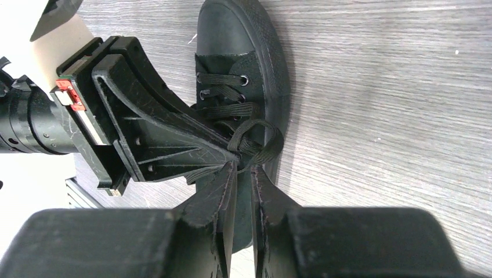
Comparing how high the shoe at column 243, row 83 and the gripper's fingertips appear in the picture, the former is higher.
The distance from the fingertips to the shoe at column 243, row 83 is 9 cm.
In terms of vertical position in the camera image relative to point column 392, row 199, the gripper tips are further up.
